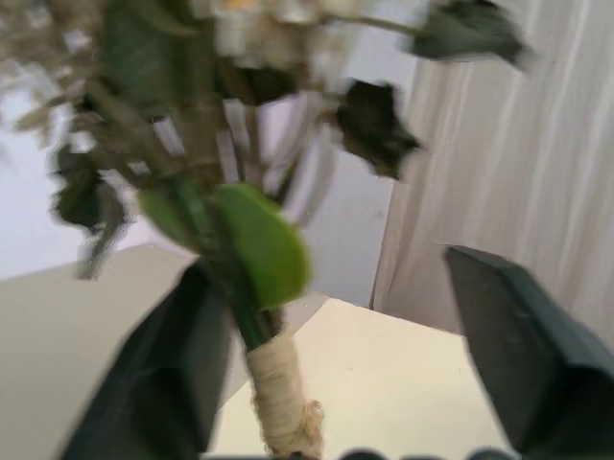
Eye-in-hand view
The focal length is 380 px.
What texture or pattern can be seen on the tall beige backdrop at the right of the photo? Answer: It has vertical folds or streaks running down it.
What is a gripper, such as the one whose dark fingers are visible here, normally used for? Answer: A gripper is normally used for grasping and holding objects.
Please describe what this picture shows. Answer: The picture shows a somewhat blurry bouquet of drooping flowers and leaves with bound stems, seen between two dark gripper fingers in front of a pale surface, a wall and a curtain-like backdrop.
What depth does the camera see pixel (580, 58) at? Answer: 808 mm.
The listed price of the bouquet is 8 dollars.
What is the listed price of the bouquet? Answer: The listed price of the bouquet is 8 dollars.
